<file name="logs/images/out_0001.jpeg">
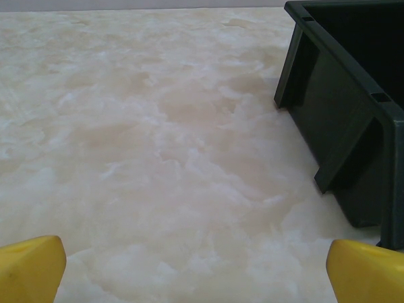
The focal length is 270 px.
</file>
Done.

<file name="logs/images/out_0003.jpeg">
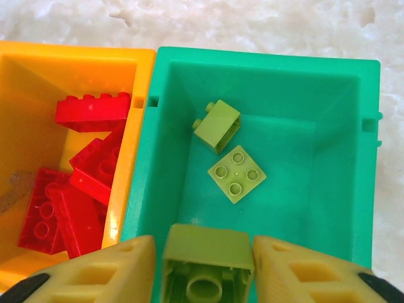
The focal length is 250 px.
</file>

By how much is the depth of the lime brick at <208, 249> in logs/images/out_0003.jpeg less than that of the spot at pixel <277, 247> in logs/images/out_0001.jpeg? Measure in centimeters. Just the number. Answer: 7.7
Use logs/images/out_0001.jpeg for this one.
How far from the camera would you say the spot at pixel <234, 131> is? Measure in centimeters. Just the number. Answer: 22.4
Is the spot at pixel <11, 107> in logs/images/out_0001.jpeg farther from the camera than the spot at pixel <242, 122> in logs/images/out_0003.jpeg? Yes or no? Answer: Yes.
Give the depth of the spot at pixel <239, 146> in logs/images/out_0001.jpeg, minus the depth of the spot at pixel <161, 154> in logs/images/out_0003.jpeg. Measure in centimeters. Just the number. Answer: 6.7
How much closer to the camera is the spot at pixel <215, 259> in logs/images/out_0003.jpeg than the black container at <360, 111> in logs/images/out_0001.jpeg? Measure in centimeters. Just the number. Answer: 5.8
